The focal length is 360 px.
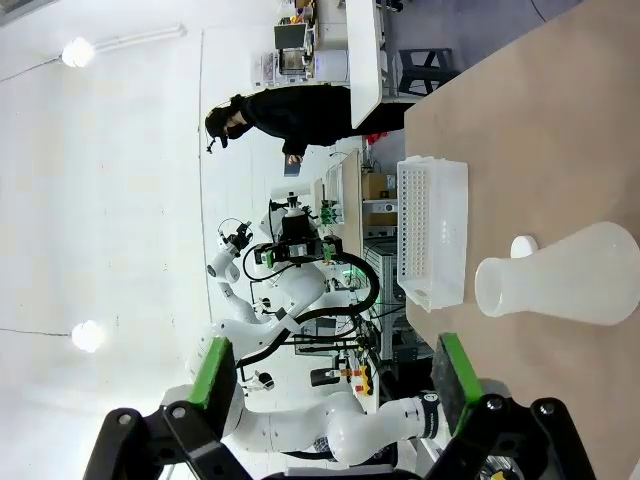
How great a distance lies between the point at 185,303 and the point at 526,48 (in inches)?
174.72

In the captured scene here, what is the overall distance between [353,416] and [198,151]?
155.12 inches

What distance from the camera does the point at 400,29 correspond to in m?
3.243

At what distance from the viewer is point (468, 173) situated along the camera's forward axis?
611mm

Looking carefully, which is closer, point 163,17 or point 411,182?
point 411,182

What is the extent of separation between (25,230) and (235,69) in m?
3.472

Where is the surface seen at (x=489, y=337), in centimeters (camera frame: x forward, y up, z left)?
(55.6, -15.6, -28.3)

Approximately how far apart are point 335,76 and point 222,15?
1.685 metres

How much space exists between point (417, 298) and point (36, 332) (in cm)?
523.5

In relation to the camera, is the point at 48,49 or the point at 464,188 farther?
the point at 48,49

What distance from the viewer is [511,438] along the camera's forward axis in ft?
0.270

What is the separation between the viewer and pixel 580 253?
0.838 ft

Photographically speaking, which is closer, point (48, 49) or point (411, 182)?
point (411, 182)

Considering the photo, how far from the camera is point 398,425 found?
2.629 feet

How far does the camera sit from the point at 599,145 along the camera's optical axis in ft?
0.965

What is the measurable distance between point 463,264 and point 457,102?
0.310 metres

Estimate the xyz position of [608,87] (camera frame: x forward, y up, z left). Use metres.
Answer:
(0.262, 0.164, -0.296)

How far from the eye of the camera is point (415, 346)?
200.8cm

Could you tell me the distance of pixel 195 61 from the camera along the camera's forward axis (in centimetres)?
389.4

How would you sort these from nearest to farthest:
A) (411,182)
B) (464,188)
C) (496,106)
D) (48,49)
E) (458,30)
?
(496,106) < (464,188) < (411,182) < (458,30) < (48,49)

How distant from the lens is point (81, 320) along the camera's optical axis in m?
3.924

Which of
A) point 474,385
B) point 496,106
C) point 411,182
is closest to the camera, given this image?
point 474,385

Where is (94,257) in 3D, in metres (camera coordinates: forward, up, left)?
(3.923, -0.148, 2.875)
